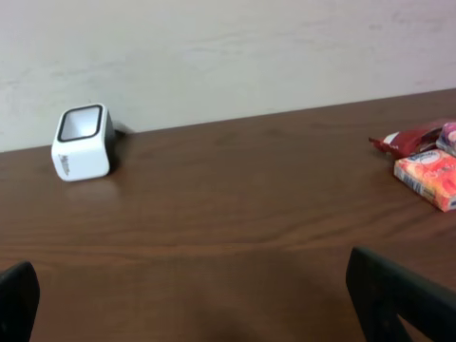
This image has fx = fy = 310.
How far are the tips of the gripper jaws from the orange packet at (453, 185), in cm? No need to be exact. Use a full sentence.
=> The Euclidean distance from the gripper fingertips to the orange packet at (453, 185) is 35 centimetres.
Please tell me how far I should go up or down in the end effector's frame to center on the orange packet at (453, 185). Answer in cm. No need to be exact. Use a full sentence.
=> The gripper's vertical error to the orange packet at (453, 185), expressed in its own frame, is 7 centimetres down.
